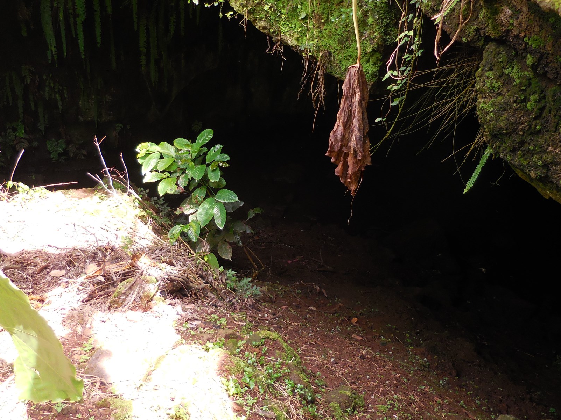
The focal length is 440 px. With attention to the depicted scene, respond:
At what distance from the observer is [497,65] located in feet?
8.34

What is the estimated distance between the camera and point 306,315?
13.7ft

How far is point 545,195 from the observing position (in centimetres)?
287

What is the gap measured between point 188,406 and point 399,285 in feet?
12.4

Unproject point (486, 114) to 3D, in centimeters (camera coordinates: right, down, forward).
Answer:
(126, -59, 265)

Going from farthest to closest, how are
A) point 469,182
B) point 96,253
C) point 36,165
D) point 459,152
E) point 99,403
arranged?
point 459,152 → point 36,165 → point 96,253 → point 469,182 → point 99,403

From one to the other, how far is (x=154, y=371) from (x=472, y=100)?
112 inches

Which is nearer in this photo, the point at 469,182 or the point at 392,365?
the point at 469,182

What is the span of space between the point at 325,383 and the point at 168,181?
2036 millimetres

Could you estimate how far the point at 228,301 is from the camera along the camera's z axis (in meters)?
3.75

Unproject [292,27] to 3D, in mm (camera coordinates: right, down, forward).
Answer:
(93, -1390, 3231)

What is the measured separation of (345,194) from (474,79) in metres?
3.50

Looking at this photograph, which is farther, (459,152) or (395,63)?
(459,152)

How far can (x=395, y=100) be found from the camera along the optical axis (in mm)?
2857

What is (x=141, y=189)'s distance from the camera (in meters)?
5.71

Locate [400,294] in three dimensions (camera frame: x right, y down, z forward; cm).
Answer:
(143, 100, 531)

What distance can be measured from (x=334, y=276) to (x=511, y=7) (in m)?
3.80

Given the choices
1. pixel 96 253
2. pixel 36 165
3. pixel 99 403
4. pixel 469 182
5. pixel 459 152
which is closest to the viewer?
pixel 99 403

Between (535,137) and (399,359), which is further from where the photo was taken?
(399,359)

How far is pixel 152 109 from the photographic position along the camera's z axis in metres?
7.41

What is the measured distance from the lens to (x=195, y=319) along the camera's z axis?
3.32 m

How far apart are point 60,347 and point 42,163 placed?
264 inches

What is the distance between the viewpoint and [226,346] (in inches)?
119
